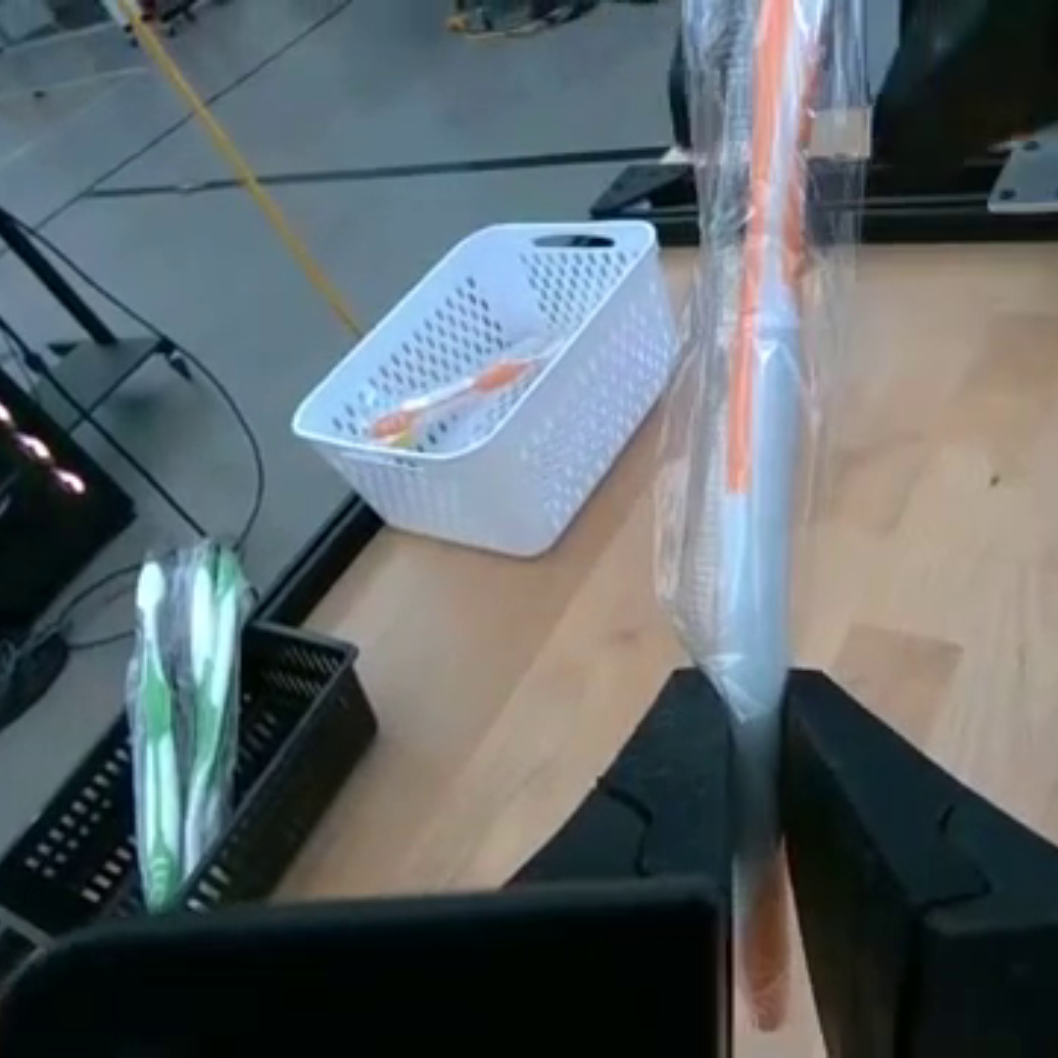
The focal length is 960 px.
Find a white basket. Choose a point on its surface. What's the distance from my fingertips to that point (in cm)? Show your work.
Where the fingertips would meet: at (754, 705), depth ~ 11.0 cm
White basket: at (492, 483), depth ~ 45.9 cm
Forward = object depth - fingertip depth = 45.9 - 11.0 = 34.9 cm
Right of the fingertips ~ -9.4 cm
Down from the fingertips ~ -4.5 cm
Straight-line distance = sqrt(forward**2 + right**2 + down**2) = sqrt(34.9**2 + (-9.4)**2 + (-4.5)**2) = 36.4 cm
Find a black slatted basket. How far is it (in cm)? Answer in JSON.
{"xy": [60, 880], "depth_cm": 41.8}
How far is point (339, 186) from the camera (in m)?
3.506
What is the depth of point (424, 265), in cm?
277.9
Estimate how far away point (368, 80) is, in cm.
428.9
